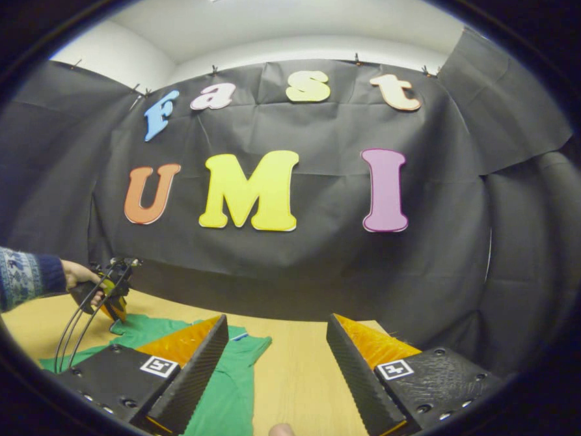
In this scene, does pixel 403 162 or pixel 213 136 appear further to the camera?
pixel 213 136

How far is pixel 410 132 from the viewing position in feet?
2.062

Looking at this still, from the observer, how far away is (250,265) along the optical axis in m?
0.663

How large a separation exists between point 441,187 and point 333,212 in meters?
0.407

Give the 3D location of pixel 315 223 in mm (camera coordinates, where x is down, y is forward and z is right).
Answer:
(19, 651, 79)

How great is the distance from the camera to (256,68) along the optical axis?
2.689ft

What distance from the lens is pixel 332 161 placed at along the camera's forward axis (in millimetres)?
676

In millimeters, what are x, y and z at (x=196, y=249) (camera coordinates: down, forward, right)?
(126, 690, -337)

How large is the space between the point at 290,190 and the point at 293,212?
0.267 feet

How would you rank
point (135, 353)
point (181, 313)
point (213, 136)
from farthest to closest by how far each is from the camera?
point (213, 136)
point (181, 313)
point (135, 353)

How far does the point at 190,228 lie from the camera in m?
0.707

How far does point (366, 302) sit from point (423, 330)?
0.878 ft

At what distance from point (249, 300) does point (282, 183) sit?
0.472 meters

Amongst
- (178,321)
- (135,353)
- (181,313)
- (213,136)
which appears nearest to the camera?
(135,353)

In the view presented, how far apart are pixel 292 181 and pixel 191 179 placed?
400 mm

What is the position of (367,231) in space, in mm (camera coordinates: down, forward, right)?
(45, 622, 242)

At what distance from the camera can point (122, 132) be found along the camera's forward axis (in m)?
0.798

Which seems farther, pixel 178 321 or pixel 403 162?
pixel 403 162

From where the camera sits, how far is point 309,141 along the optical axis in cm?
70.5

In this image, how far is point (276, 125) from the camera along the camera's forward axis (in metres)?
0.742

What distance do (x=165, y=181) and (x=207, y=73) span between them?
0.790 m

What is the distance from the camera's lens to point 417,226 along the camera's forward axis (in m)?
0.596

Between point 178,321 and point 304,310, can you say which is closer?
point 178,321
